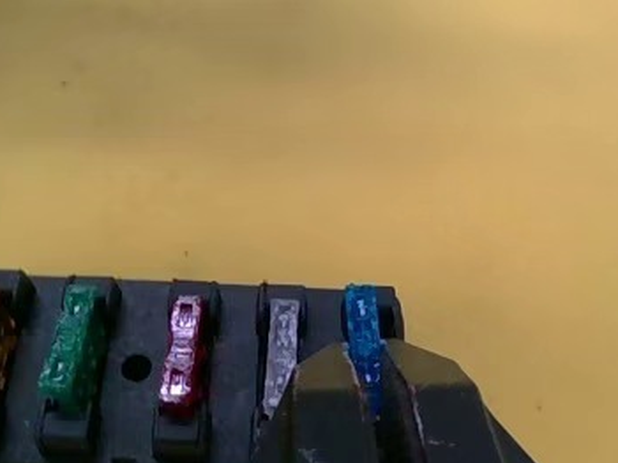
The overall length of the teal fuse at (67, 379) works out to 2 cm.
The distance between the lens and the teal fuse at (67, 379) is 11 cm.
